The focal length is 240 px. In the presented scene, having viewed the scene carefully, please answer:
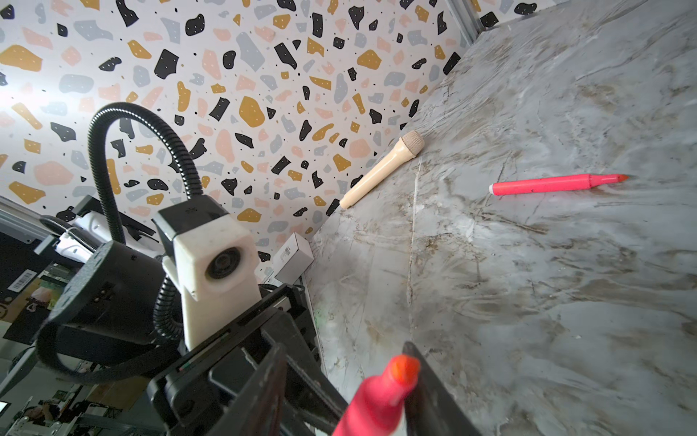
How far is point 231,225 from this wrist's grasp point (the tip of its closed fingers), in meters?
0.081

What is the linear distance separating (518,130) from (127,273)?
47.7 cm

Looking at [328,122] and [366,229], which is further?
[328,122]

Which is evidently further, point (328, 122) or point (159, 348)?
point (328, 122)

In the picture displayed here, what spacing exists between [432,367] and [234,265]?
25.0cm

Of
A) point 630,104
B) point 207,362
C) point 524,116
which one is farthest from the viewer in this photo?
point 524,116

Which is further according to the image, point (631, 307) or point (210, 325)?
point (631, 307)

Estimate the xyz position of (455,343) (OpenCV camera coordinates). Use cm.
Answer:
(12.3, 12.9, 26.7)

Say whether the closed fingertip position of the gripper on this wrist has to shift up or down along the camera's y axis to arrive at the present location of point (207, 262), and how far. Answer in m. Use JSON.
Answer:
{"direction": "up", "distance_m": 0.031}

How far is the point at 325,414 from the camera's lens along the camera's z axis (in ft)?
0.417

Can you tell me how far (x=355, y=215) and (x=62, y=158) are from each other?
648mm

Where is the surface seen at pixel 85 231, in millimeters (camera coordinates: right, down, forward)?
(-329, 18, 311)

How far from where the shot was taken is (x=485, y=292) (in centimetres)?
27.3

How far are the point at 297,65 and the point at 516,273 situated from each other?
0.592 metres

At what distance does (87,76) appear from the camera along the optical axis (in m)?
0.496

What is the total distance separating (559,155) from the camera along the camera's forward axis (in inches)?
11.69

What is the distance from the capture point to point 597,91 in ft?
1.002

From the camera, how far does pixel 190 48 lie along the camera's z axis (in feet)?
1.726

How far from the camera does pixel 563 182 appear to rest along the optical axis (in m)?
0.264

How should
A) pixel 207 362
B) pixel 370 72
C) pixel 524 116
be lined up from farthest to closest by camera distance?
1. pixel 370 72
2. pixel 524 116
3. pixel 207 362

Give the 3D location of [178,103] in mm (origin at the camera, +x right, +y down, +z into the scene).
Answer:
(-374, -240, 552)

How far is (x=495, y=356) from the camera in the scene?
0.235 metres

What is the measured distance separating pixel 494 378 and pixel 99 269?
326 mm

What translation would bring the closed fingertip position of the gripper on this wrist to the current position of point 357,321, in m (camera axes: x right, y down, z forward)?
(0.022, 0.104, 0.291)

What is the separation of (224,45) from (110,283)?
556mm

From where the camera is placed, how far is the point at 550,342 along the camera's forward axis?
0.212 metres

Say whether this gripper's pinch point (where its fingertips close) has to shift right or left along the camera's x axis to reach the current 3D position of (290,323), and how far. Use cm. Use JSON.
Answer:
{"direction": "left", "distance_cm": 3.5}
